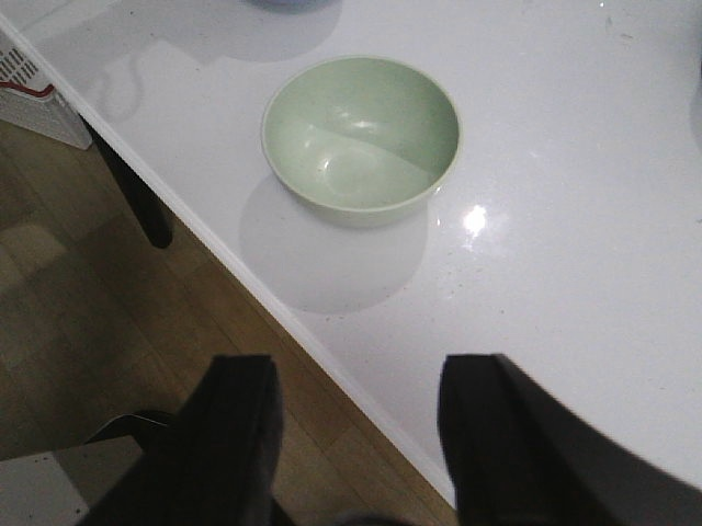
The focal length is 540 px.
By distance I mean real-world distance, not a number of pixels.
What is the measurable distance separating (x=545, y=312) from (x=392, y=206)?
0.131 meters

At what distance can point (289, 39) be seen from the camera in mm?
485

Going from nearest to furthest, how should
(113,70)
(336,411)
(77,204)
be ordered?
(113,70)
(336,411)
(77,204)

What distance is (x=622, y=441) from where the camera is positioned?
32.7 cm

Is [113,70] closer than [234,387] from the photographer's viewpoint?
No

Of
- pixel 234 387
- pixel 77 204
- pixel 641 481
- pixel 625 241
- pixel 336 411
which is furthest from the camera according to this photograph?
pixel 77 204

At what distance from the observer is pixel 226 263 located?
0.383 metres

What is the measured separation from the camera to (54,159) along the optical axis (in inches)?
52.68

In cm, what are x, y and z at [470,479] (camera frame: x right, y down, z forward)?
(2.0, 3.7, 8.8)

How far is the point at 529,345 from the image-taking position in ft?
1.163

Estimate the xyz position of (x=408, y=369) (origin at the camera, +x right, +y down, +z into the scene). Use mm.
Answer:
(39, 77, 346)

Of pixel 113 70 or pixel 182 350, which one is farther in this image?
pixel 182 350

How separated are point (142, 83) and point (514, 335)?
360 millimetres

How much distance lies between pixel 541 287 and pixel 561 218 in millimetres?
60

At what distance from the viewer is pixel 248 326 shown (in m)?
1.142

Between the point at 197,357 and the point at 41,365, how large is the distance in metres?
0.313

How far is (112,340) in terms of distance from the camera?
1.128m

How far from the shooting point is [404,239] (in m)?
0.390

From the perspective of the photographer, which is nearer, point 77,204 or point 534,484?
point 534,484

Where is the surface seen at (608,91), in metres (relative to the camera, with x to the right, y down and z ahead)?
(0.220, -0.134, 0.459)

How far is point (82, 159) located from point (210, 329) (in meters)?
0.567

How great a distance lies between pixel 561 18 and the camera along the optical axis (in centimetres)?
50.1
